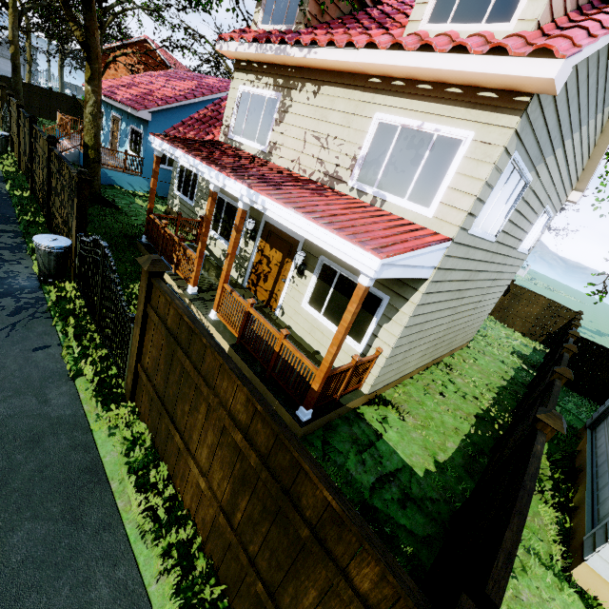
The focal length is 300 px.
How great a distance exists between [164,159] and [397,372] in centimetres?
1609

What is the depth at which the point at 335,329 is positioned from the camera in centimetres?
696

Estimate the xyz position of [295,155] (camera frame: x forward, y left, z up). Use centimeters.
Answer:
(744, 22, 364)

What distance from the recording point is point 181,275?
8078mm

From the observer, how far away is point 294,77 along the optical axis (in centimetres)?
731

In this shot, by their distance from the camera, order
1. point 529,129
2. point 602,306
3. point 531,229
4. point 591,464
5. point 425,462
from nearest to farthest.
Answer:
1. point 529,129
2. point 425,462
3. point 591,464
4. point 531,229
5. point 602,306

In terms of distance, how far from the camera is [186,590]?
319 cm

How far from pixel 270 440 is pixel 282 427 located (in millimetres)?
207

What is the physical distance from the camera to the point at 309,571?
231 cm

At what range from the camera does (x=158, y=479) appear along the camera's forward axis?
398 centimetres

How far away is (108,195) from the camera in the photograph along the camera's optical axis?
13.7m

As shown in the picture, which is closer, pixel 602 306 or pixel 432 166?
pixel 432 166

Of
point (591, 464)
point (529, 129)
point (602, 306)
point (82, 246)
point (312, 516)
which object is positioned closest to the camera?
point (312, 516)

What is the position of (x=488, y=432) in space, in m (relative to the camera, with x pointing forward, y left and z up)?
(7.50, -4.53, -3.15)

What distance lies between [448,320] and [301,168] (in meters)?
5.35

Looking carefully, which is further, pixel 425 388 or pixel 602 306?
pixel 602 306

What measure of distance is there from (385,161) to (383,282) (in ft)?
7.64

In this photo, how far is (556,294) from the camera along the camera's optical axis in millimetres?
50688

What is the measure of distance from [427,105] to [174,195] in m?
11.9

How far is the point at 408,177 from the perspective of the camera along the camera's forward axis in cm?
562

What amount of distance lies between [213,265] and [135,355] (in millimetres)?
5761

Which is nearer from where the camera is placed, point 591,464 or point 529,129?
point 529,129

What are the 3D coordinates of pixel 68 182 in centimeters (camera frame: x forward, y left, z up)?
(691, 534, 277)
